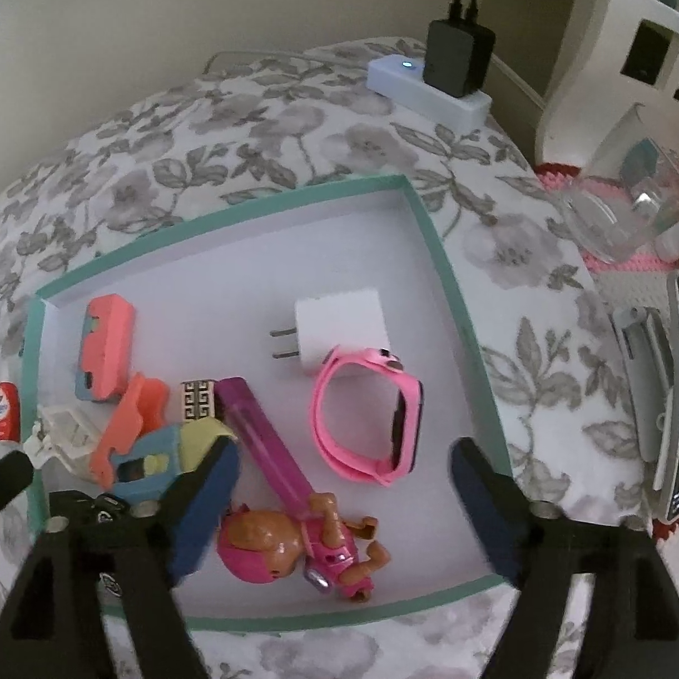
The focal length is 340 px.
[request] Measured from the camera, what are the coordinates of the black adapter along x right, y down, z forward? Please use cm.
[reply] (8.6, -22.1, 20.2)
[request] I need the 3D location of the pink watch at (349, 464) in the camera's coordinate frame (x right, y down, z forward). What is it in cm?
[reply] (0.4, 5.3, 15.1)
